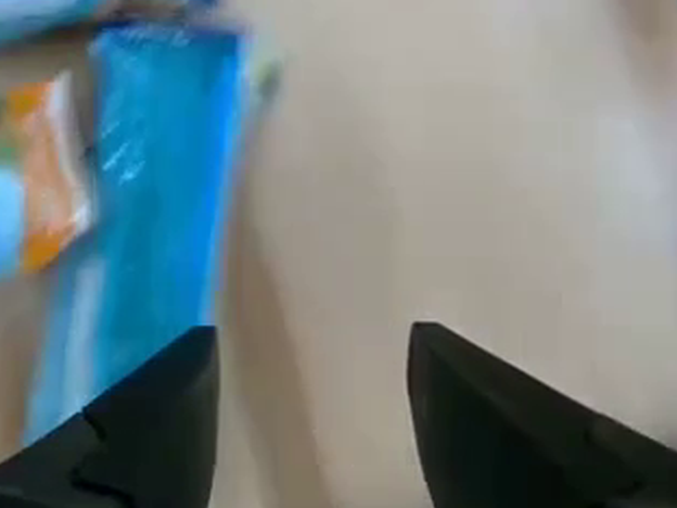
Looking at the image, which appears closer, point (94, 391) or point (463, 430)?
point (463, 430)

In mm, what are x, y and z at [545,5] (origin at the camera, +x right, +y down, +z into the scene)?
(54, -66, 191)

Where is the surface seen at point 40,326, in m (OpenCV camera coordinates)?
(-0.066, 0.016, 0.149)

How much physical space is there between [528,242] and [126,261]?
0.105 metres

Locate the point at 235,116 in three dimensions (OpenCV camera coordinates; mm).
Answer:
(-21, -28, 139)

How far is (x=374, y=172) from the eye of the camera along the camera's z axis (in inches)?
6.92

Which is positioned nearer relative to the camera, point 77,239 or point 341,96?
point 77,239

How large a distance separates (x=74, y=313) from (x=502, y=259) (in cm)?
10.7

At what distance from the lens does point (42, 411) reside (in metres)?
0.136

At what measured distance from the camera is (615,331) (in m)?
0.196

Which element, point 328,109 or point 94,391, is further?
point 328,109

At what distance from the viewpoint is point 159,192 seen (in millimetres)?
135

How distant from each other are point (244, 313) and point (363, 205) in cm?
4.0

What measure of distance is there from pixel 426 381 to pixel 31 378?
0.095m

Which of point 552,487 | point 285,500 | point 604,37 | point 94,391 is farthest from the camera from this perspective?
point 604,37

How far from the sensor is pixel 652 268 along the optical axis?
20.0 centimetres

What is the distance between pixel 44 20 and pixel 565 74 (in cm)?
13.2

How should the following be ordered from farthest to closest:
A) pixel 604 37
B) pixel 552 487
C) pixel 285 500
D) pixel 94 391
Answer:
pixel 604 37 > pixel 285 500 > pixel 94 391 > pixel 552 487

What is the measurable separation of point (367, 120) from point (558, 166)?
0.054m

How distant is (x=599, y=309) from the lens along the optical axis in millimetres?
194

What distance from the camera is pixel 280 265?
16.8 cm

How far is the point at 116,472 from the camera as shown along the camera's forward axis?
6.1cm

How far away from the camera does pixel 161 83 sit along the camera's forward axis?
13.7cm
